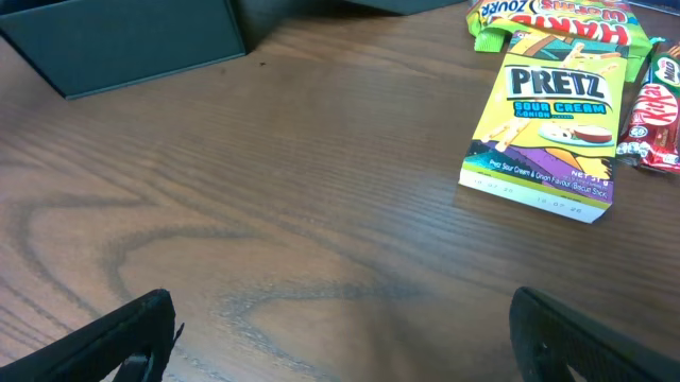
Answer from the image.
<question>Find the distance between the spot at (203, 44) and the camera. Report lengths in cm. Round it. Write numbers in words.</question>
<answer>thirty-one centimetres</answer>
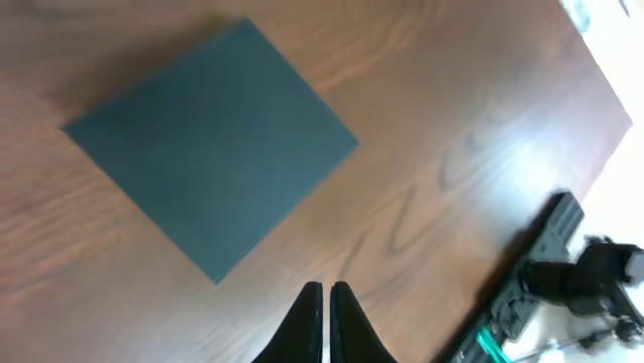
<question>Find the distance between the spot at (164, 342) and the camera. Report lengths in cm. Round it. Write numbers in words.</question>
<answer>thirty-four centimetres</answer>
